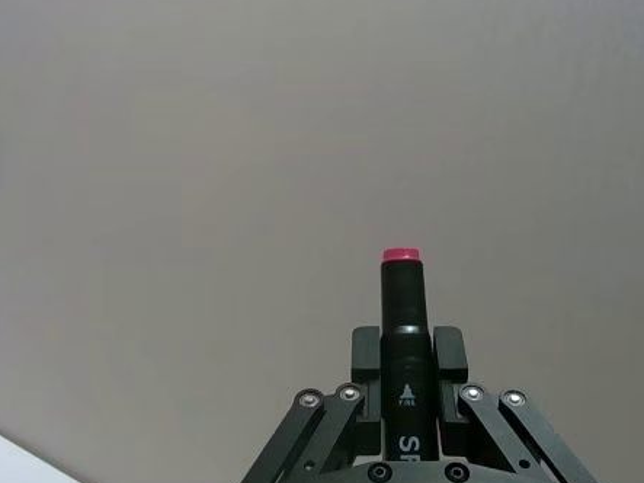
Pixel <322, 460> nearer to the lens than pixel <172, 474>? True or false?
True
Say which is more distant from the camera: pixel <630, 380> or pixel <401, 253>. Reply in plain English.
That would be pixel <630, 380>.
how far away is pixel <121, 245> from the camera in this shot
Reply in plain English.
Estimated at 17.3 in.
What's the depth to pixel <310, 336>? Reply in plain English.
About 14.6 in.
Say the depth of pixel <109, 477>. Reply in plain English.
Roughly 17.5 in.
